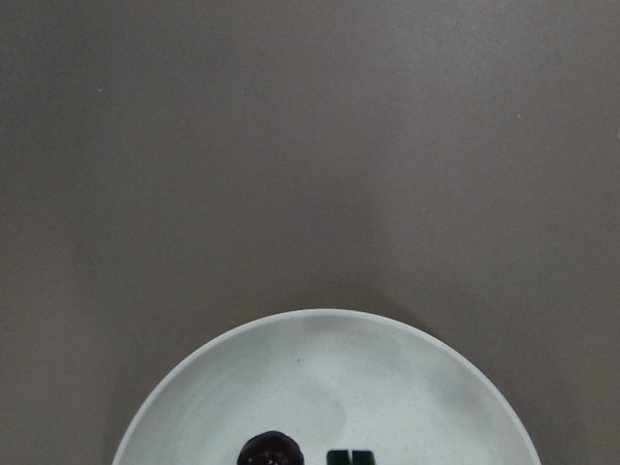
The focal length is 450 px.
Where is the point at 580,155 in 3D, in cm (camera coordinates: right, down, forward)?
(14.3, -4.0, 23.8)

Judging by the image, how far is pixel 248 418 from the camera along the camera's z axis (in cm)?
22.8

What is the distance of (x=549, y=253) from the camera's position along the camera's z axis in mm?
234

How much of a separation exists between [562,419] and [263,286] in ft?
0.549

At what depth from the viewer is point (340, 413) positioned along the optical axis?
22.7 centimetres

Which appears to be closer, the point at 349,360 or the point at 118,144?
the point at 349,360

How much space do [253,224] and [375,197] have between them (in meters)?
0.067

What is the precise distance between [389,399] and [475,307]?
0.065 m

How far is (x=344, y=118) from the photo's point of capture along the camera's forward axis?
0.245m

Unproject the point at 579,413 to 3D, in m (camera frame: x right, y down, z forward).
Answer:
(0.136, 0.093, 0.226)

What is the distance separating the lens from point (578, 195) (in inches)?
9.29

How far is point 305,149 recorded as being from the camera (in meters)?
0.244

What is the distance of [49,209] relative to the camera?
0.247 metres

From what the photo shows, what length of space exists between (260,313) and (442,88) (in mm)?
156

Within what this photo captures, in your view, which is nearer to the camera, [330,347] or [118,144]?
[330,347]

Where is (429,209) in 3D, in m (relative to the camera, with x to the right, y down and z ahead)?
(0.063, -0.011, 0.239)

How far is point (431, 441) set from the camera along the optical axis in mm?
223

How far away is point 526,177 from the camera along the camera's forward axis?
23.8cm

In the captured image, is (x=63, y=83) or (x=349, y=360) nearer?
(x=349, y=360)

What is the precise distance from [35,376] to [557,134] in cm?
30.8

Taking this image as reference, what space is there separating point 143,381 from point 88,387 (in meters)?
0.030
